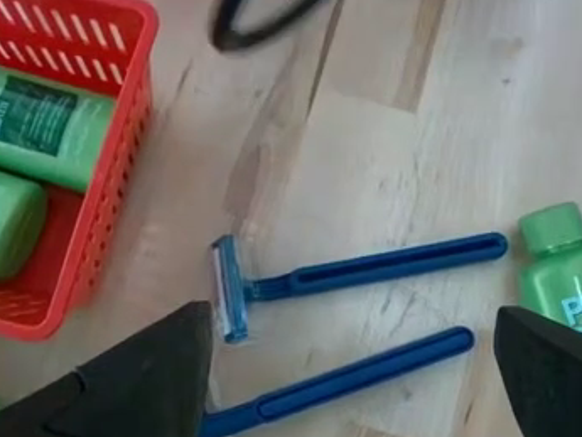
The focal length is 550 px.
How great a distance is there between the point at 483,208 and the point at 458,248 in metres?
0.03

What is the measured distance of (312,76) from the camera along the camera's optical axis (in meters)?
0.24

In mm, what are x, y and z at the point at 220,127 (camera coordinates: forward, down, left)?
(231, -38, 30)

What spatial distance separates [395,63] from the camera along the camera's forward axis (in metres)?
0.24

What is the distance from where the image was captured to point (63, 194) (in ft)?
0.72

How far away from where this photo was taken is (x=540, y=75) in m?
0.24

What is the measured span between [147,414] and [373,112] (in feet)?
0.60

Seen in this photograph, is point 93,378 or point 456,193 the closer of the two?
point 93,378

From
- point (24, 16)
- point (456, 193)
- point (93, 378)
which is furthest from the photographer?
point (456, 193)

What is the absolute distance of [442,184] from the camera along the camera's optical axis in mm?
225

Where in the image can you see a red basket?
[83, 287]

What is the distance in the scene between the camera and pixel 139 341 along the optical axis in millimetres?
85

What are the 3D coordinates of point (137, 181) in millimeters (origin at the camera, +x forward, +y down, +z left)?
(227, -15, 63)

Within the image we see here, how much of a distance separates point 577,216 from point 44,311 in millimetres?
192

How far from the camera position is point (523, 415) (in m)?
0.09

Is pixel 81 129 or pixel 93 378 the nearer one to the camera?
pixel 93 378

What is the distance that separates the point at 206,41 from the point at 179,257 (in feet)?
0.31

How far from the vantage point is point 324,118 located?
232mm
